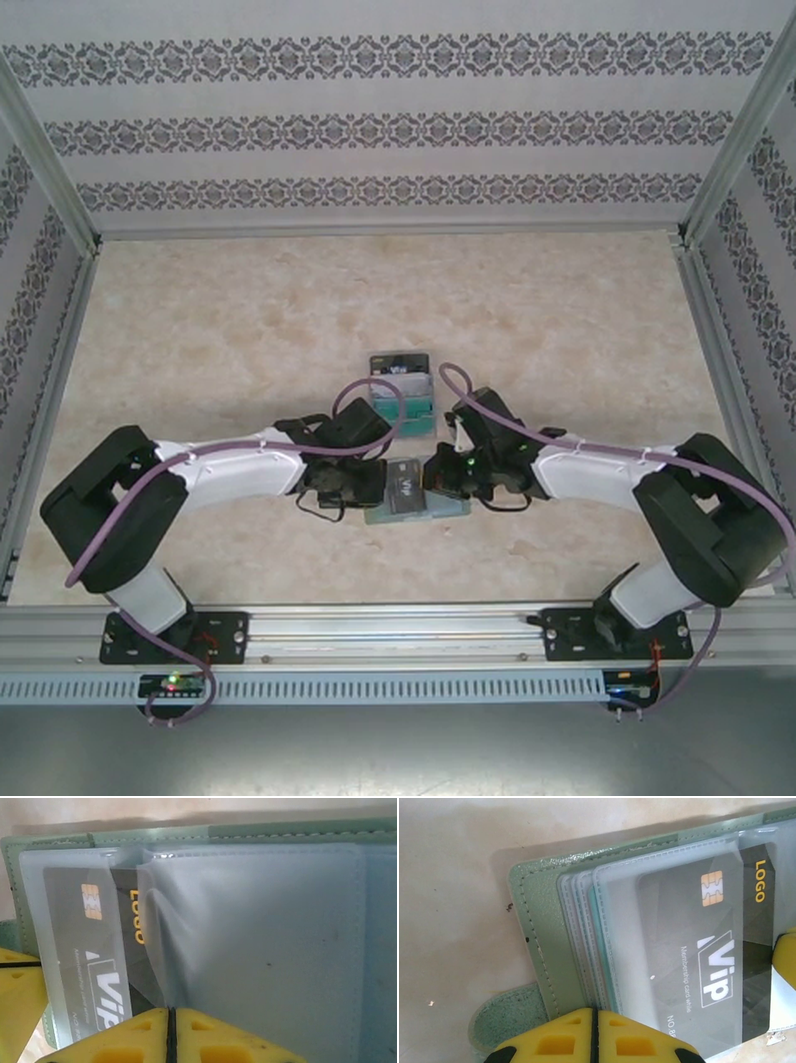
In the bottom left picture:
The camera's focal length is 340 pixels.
Which way should the end effector shift to line up with the dark grey credit card at (81, 946), left or right?
left
How far does the hand have to reach forward to get level with the dark grey credit card at (81, 946)? Write numbers in words.
three centimetres
Horizontal alignment with the grey-green card holder at (239, 830) requires moving which way, left or right?
right
Estimate how far from the lens the grey-green card holder at (239, 830) is. Write numbers in words.
eight centimetres
